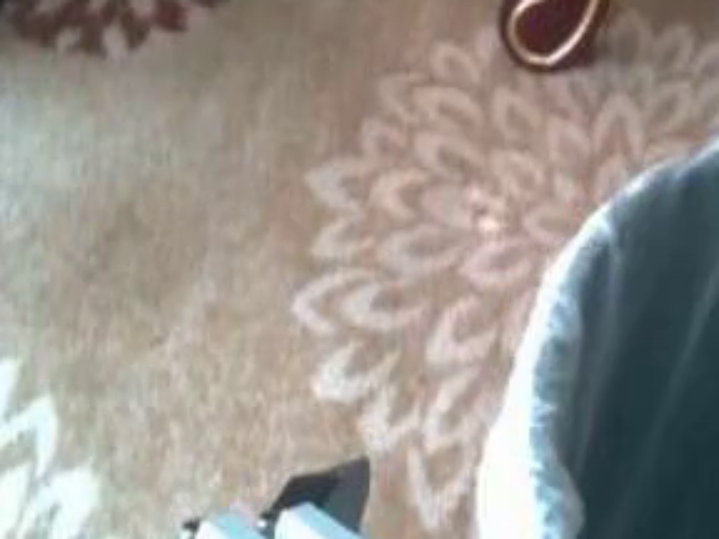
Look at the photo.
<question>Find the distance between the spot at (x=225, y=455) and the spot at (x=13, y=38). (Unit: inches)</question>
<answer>My estimate is 16.8 in.</answer>
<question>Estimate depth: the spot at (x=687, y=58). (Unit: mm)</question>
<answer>Roughly 730 mm.</answer>
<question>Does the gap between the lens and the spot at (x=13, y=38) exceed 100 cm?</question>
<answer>no</answer>
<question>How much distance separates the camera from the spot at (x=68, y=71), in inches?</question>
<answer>31.2 in, roughly.</answer>
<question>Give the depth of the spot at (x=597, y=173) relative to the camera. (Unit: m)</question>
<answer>Estimated at 0.669 m.</answer>
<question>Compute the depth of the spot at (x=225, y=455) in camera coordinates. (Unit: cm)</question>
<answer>I'd say 57.0 cm.</answer>
